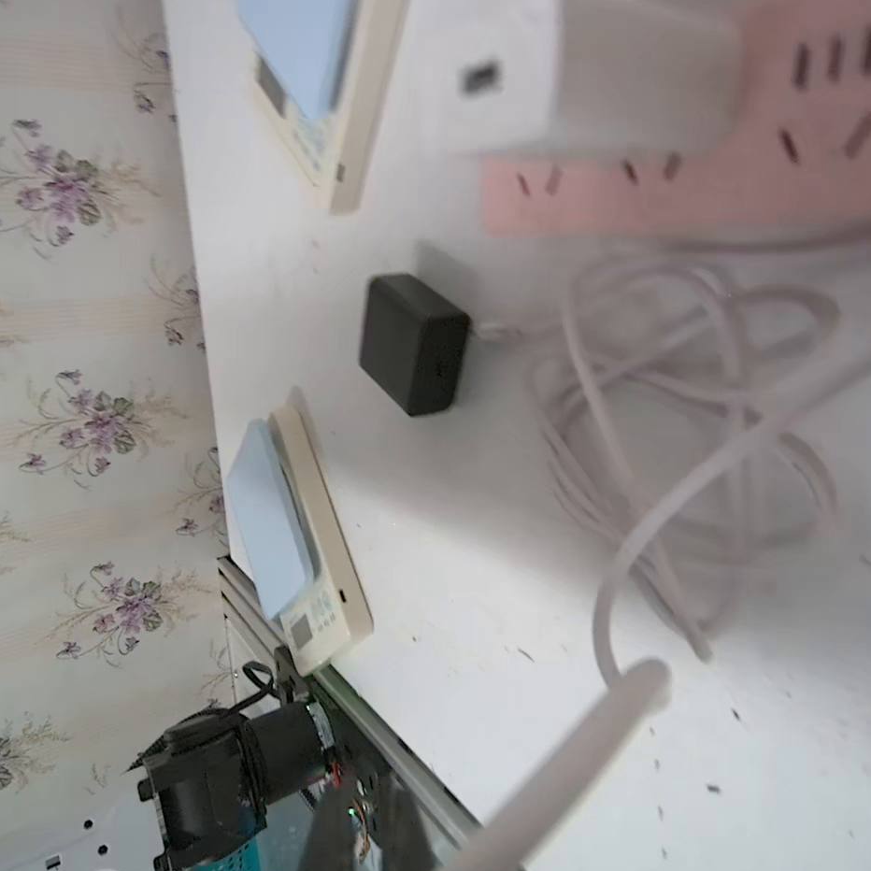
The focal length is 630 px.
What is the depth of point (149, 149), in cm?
68.1
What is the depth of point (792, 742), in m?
0.190
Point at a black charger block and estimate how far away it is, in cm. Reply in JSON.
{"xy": [417, 332], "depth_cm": 27.6}
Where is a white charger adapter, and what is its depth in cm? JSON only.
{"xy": [578, 70], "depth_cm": 11.9}
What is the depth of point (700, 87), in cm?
13.7
